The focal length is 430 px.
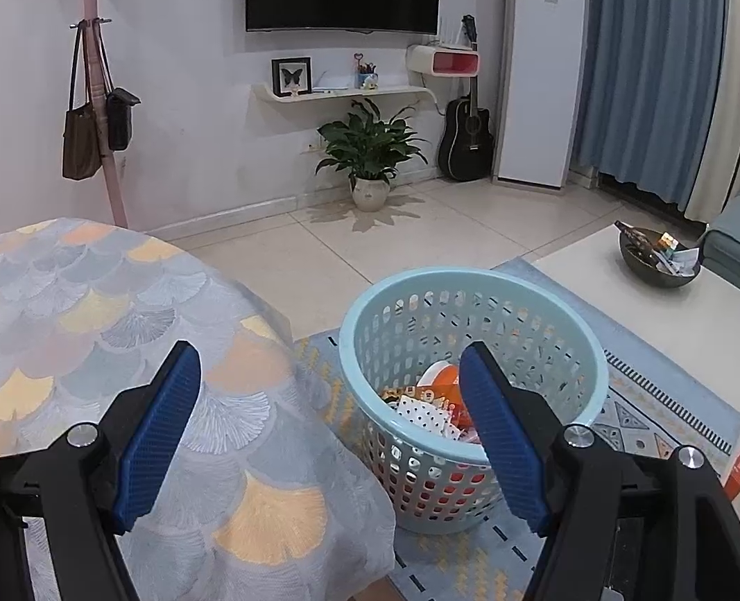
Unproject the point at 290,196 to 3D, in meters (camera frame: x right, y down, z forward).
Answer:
(-0.387, -0.508, 2.034)

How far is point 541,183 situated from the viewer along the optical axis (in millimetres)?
2465

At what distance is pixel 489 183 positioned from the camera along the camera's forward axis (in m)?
2.52

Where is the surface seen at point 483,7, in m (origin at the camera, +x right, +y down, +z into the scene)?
(0.727, -1.720, 2.069)

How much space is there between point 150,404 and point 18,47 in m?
1.78

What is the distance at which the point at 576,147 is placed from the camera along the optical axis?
2.46m

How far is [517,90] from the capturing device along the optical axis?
2177 mm

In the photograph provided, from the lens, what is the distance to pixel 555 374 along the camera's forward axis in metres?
0.45

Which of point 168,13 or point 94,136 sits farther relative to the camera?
point 168,13

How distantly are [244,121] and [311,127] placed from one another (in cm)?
34.1

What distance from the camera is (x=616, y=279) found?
0.96m

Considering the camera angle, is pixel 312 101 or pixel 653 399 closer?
pixel 653 399

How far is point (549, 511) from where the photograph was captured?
2.56 inches

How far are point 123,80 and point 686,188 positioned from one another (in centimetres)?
295.3

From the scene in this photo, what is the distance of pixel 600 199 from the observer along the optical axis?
2.44 m

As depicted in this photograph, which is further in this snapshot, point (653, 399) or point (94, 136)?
point (94, 136)

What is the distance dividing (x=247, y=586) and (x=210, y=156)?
6.010ft
